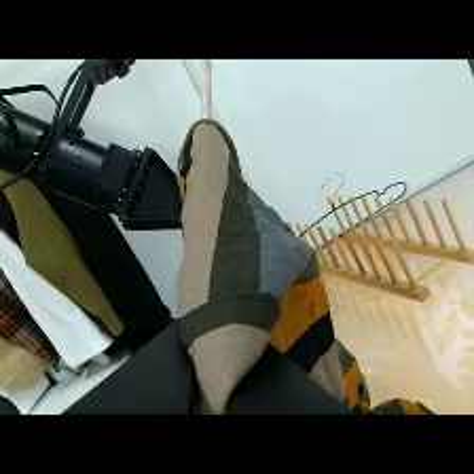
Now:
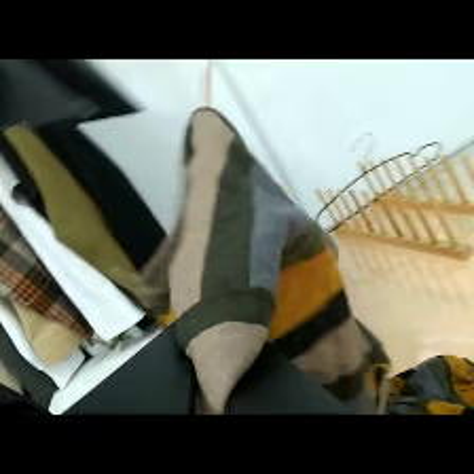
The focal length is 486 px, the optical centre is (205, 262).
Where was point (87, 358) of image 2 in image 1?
[52, 384]
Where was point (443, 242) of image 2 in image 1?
[402, 282]
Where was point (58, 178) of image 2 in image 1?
[30, 204]
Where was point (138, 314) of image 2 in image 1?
[106, 341]
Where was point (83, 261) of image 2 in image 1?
[53, 288]
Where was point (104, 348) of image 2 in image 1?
[70, 374]
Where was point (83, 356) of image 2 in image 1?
[48, 382]
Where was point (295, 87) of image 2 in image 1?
[267, 125]
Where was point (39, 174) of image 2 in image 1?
[11, 199]
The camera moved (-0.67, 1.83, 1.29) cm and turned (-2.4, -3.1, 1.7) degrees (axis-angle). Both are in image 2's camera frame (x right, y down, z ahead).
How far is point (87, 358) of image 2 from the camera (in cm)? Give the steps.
Same point in image 1: (52, 384)
Lens distortion: small
Corrected for the turn = (52, 384) rotated by (2.4, 3.1, -1.7) degrees = (85, 365)
Shift in y = 365 - 358 = 7 px, too small to triangulate
Depth ≈ 105.9 cm
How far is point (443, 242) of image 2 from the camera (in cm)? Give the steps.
Same point in image 1: (402, 282)
Lens distortion: small
Corrected for the turn = (402, 282) rotated by (2.4, 3.1, -1.7) degrees = (433, 255)
Shift in y = 255 - 242 = 13 px
Pixels from centre = 255 - 262 = -7 px
Depth = (focal length * move down - pixels from centre * move ahead) / shift = (486 * 1.83 - (-7) * 1.29) / 13 = (889.38 - (-9.03)) / 13 = 898.41 / 13 = 69.1 cm
